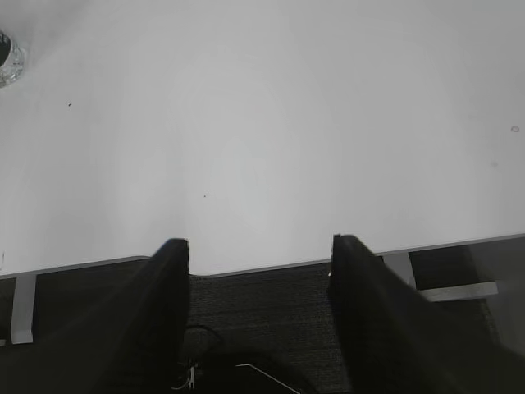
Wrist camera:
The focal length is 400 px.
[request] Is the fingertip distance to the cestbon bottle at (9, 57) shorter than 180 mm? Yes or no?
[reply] No.
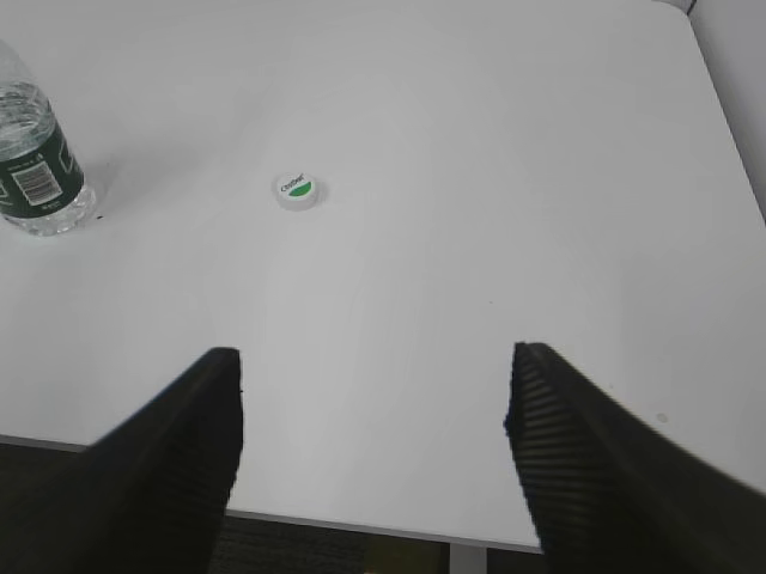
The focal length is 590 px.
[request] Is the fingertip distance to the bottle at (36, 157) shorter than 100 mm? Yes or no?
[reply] No.
